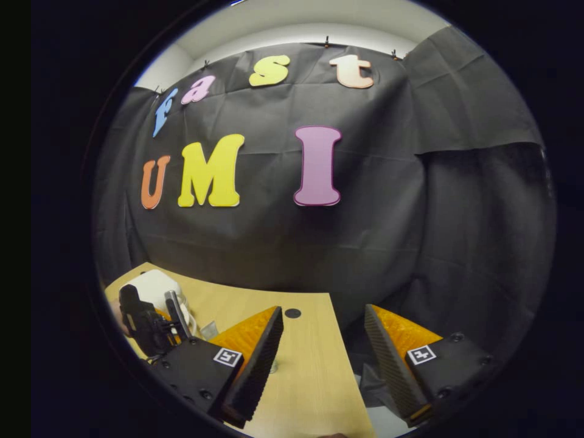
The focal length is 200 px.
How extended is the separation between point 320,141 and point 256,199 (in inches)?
13.59

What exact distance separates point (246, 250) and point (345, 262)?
400mm

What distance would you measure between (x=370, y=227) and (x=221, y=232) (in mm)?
593

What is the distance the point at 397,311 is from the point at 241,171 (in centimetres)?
100.3

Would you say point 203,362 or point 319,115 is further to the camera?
point 319,115

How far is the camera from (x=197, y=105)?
0.743m

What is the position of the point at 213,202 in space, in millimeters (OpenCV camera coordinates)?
(-323, -83, 770)

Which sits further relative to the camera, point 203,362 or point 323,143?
point 323,143

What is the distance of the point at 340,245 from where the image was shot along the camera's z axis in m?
0.746

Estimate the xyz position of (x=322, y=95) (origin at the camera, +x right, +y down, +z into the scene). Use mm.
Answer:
(98, -593, 686)

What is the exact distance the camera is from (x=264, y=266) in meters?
0.782

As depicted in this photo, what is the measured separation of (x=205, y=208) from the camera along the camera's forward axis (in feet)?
2.553

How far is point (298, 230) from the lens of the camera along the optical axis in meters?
0.752

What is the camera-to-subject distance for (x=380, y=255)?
734 millimetres

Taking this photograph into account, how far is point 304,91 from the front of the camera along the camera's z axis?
689 millimetres

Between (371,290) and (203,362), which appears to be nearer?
(203,362)

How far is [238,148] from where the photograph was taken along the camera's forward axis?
741 millimetres

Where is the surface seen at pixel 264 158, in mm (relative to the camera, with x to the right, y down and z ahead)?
(-110, -267, 740)

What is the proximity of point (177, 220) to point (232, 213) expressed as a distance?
0.274 m

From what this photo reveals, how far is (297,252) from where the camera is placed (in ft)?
2.502

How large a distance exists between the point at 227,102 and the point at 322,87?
1.381 ft
